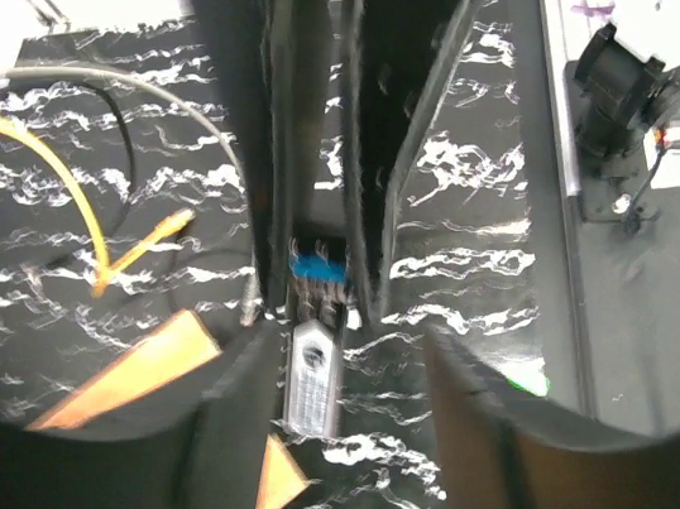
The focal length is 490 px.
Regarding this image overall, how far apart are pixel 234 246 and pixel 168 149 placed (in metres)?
0.172

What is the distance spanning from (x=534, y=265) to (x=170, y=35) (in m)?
0.582

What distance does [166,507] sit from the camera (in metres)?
0.059

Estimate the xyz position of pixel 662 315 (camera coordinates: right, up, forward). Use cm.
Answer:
(30.5, -5.7, 44.9)

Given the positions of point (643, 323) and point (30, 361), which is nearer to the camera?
point (643, 323)

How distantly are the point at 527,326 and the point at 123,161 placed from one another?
52.8cm

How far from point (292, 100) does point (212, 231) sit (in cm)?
51.1

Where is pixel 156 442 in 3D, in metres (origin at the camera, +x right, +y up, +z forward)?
(-0.023, -0.023, 0.060)

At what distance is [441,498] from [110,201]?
511 millimetres

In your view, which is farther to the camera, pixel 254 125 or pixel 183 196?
pixel 183 196

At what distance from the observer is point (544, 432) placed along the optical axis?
70mm

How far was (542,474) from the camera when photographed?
2.10 inches

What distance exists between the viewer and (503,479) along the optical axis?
67 mm

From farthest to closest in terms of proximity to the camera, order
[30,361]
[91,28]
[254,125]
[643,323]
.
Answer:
[91,28] > [30,361] > [643,323] > [254,125]

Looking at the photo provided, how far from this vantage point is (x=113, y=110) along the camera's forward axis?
67.9cm

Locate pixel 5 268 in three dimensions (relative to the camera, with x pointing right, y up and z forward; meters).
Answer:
(-0.413, -0.018, 0.618)

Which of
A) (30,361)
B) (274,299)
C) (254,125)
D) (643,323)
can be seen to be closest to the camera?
(254,125)

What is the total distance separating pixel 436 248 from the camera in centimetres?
52.0

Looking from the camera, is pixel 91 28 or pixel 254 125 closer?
pixel 254 125

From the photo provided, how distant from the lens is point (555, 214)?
0.511 metres

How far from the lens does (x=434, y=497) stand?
43.4 cm

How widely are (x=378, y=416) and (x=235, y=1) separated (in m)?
0.445

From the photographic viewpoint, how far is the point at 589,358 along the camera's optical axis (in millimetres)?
449
